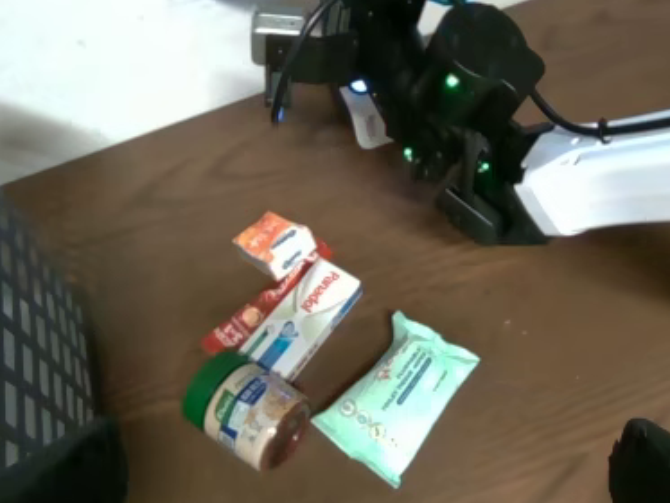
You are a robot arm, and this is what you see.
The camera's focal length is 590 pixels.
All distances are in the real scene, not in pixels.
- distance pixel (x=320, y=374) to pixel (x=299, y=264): 106mm
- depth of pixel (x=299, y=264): 564mm
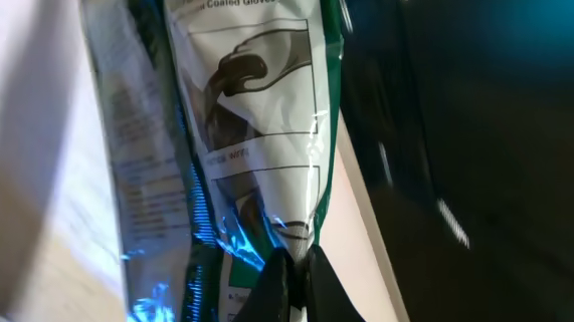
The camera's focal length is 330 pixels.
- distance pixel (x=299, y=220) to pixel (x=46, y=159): 223mm
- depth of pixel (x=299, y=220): 90mm
